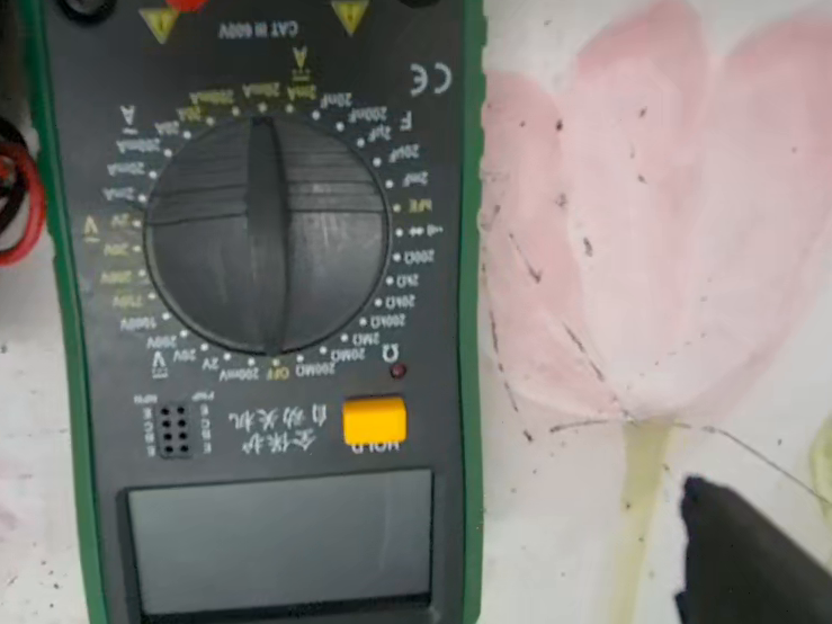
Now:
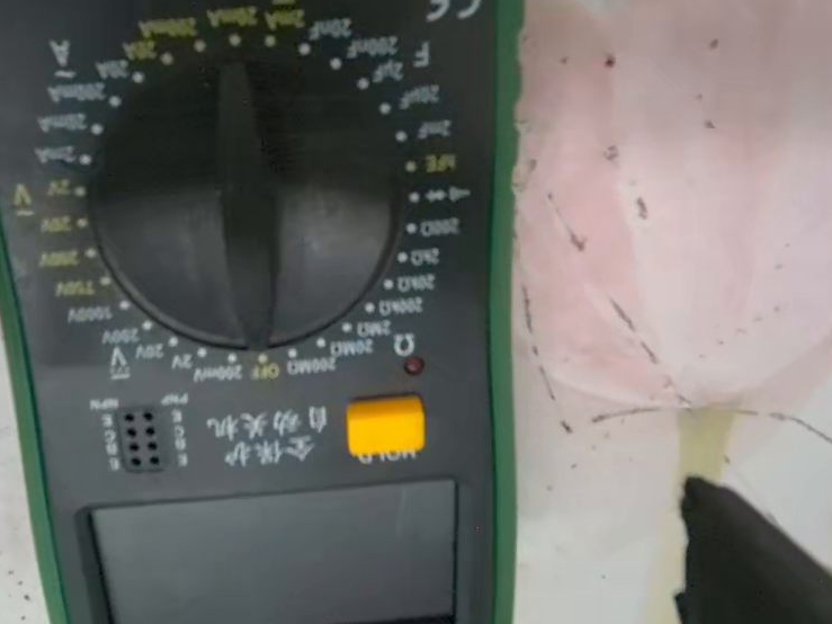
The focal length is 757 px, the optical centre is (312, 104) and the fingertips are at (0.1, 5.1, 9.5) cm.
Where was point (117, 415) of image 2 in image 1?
[155, 408]
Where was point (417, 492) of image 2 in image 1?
[399, 481]
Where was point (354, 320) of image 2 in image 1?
[350, 332]
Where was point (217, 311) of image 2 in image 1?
[241, 322]
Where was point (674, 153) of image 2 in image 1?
[613, 201]
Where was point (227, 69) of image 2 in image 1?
[254, 129]
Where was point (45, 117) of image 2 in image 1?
[113, 164]
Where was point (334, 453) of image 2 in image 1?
[332, 443]
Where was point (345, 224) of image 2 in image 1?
[344, 253]
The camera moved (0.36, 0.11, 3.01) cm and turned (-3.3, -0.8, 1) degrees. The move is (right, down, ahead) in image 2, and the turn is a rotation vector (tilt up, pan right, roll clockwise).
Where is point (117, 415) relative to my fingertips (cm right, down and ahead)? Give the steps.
Match in image 1: (155, 408)
Lens distortion: small
Corrected for the turn = (155, 408) rotated by (3.3, 0.8, -1) degrees = (174, 360)
Shift in x = 174 - 117 = 57 px
Pixels from centre = 174 - 312 = -138 px
Depth = (focal length * move right - pixels from centre * move ahead) / shift = (757 * 0.36 - (-138) * 3.01) / 57 = (272.52 - (-415.38)) / 57 = 687.9 / 57 = 12.1 cm
Right of the camera ~ -3.1 cm
Down from the camera ~ 4.6 cm
From the fingertips = (right, down, depth) - fingertips = (-3.1, 4.6, 12.1) - (0.1, 5.1, 9.5) = (-3.2, -0.5, 2.6) cm
Is that point where the fingertips would close? no
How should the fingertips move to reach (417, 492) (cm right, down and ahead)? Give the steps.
Match in image 1: (399, 481)
Lens distortion: small
Corrected for the turn = (399, 481) rotated by (3.3, 0.8, -1) degrees = (413, 427)
Shift in y = 427 - 492 = -65 px
Pixels from centre = 427 - 104 = 323 px
Depth = (focal length * move down - pixels from centre * move ahead) / shift = (757 * 0.11 - 323 * 3.01) / (-65) = (83.27 - 972.23) / (-65) = -888.96 / (-65) = 13.7 cm
Right of the camera ~ 1.9 cm
Down from the camera ~ 6.6 cm
From the fingertips = (right, down, depth) - fingertips = (1.9, 6.6, 13.7) - (0.1, 5.1, 9.5) = (1.8, 1.5, 4.2) cm
Is that point where the fingertips would close? no
